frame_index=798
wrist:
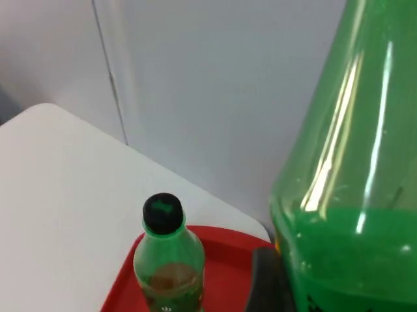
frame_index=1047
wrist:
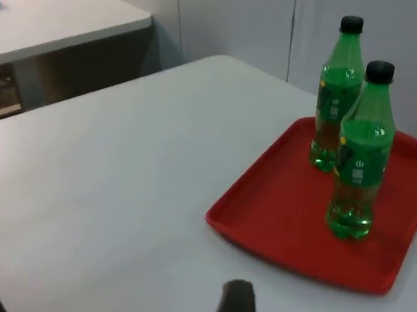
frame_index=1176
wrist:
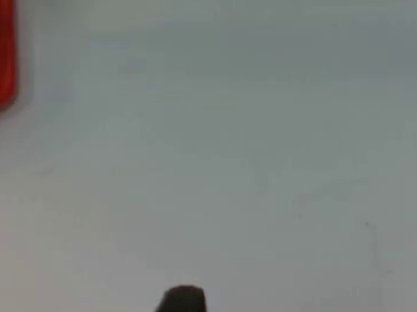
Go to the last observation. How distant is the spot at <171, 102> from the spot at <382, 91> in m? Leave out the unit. 0.16
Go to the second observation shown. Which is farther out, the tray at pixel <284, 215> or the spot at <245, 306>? tray at pixel <284, 215>
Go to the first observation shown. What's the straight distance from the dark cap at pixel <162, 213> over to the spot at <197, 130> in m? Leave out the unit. 0.24
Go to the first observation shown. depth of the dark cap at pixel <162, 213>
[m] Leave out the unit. 0.29
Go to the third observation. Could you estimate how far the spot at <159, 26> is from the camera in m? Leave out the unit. 0.59
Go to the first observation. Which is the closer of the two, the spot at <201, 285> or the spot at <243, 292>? spot at <201, 285>
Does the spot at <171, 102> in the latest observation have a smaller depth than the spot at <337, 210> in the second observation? yep
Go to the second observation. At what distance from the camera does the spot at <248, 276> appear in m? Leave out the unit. 0.60
